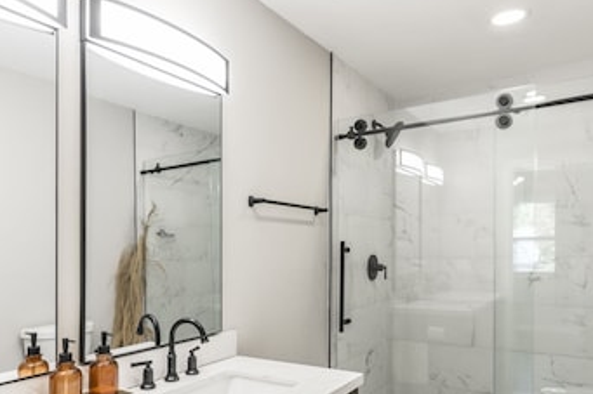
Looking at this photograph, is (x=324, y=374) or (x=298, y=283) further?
(x=298, y=283)

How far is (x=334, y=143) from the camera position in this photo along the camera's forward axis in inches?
116

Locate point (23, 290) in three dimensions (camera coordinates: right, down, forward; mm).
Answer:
(-711, 244, 1218)

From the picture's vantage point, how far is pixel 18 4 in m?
1.28

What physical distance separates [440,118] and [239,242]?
63.2 inches

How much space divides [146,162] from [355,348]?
1.83m

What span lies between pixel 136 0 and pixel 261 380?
1.33 metres

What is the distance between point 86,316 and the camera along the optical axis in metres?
1.36

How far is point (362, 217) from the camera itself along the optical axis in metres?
3.04

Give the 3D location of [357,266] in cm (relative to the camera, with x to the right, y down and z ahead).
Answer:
(35, 42, 297)

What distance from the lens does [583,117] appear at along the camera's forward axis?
8.72 ft

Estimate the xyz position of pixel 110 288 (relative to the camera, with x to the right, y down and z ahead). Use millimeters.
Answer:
(-568, 282, 1452)

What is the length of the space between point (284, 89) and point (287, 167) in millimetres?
374

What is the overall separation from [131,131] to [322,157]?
1407mm

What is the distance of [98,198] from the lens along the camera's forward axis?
57.0 inches

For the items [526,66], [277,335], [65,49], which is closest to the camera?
[65,49]

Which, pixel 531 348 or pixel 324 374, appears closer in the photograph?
pixel 324 374

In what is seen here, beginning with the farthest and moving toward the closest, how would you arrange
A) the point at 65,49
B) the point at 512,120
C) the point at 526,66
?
the point at 526,66, the point at 512,120, the point at 65,49

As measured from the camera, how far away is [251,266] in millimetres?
2126

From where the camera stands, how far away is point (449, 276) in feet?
10.2

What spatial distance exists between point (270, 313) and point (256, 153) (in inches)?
28.5

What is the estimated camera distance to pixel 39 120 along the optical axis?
1.30 m

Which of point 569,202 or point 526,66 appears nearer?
point 569,202
